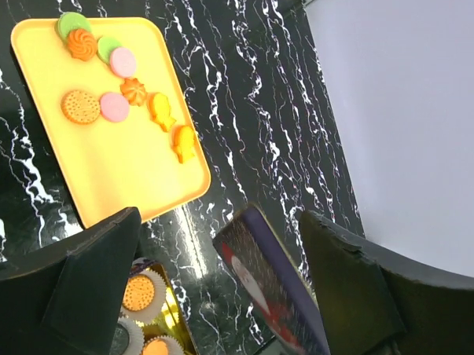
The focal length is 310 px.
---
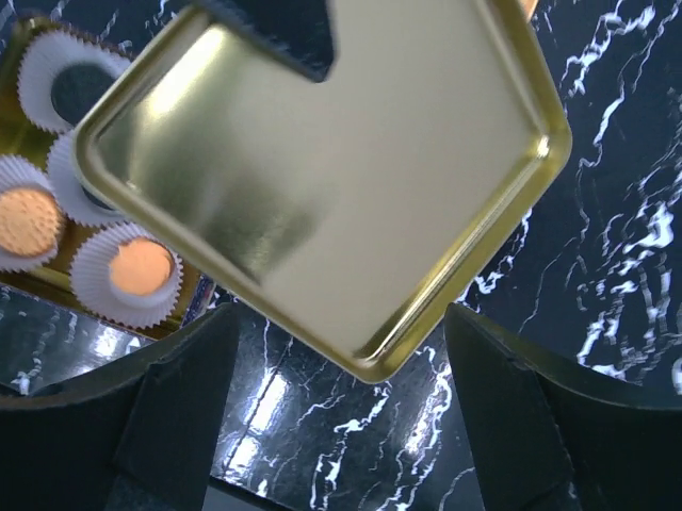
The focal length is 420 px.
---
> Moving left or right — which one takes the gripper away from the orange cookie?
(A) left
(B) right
B
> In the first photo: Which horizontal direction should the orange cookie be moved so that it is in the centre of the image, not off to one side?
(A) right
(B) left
A
